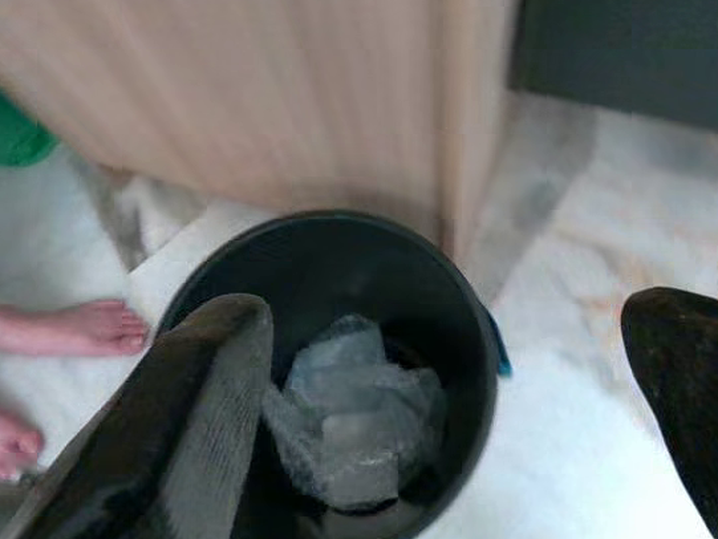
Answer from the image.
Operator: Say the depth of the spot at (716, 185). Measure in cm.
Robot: 75.3 cm.
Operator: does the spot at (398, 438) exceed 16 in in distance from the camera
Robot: Yes.
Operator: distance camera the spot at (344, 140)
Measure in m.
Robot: 0.475 m.
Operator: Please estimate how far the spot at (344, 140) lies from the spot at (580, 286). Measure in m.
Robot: 0.420 m.
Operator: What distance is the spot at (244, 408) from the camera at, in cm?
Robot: 8.2 cm.
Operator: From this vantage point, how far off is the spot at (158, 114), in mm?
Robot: 575 mm.
